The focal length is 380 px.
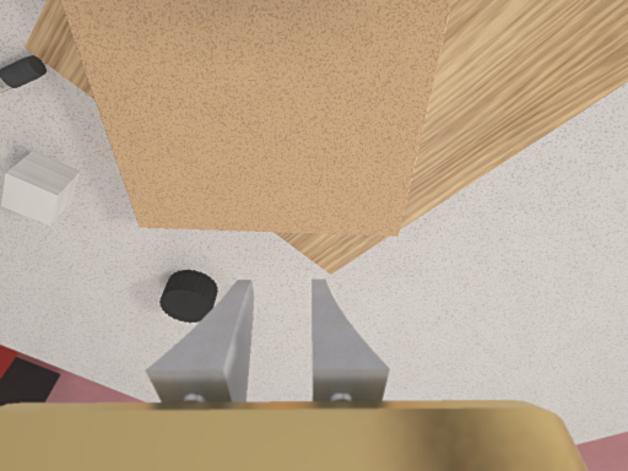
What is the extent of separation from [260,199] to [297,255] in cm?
9.8

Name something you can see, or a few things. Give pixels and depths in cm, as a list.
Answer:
- cap [189, 296]: 39.3 cm
- box [263, 108]: 26.3 cm
- cube [39, 188]: 29.9 cm
- plug [21, 72]: 26.4 cm

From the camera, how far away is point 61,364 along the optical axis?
539mm

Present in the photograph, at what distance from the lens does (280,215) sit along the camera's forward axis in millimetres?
323

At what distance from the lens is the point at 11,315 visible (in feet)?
1.533

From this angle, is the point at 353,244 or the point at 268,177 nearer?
the point at 268,177

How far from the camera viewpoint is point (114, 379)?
56.3 centimetres

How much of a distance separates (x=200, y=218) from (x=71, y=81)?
0.136 m

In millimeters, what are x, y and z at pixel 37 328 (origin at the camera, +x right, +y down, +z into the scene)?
(-351, 117, 483)

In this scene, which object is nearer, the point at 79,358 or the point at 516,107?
the point at 516,107

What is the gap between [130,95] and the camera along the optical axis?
25.9 cm

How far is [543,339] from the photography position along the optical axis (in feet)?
1.569

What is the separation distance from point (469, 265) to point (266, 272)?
21.3 centimetres

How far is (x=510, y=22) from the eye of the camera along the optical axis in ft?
0.824

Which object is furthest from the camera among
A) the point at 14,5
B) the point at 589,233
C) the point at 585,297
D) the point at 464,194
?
the point at 585,297

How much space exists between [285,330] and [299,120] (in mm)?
289

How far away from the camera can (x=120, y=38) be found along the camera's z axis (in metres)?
0.236

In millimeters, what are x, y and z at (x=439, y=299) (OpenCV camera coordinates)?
(143, 73, 433)
